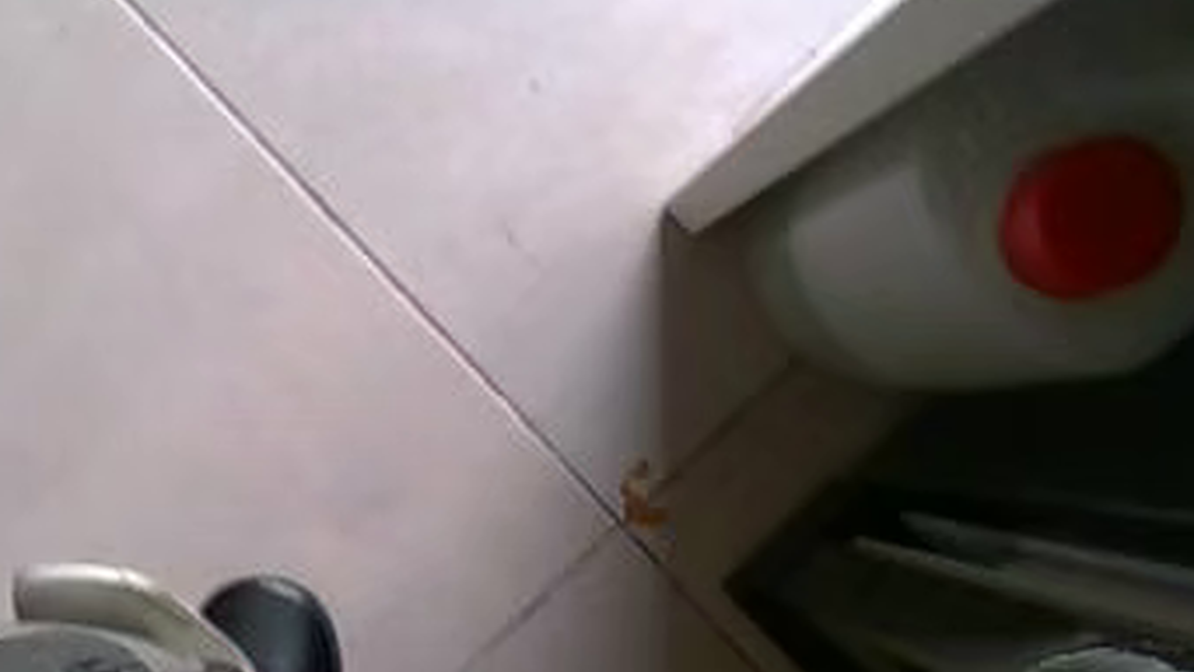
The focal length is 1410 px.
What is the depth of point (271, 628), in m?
0.60
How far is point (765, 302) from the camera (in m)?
0.60
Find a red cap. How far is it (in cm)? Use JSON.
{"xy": [1104, 211], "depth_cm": 37.3}
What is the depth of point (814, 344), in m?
0.58
